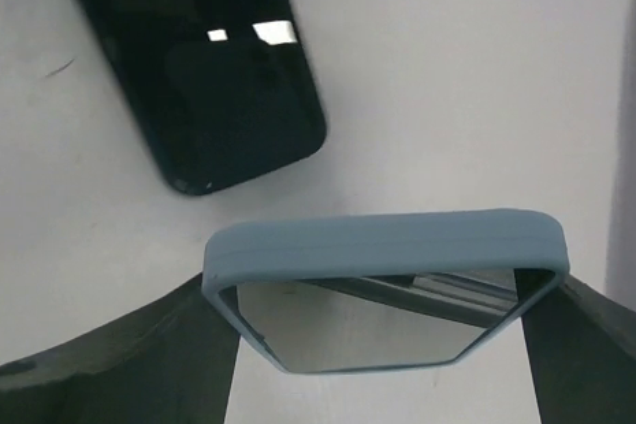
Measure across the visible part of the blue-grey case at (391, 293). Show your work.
True size ≈ 7.2 cm
Edge pixels: (210, 301), (557, 286)
Apparent size = √((557 - 210)² + (301 - 286)²) = 347 px
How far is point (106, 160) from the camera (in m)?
0.224
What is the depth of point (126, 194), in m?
0.232
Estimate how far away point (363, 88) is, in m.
0.257
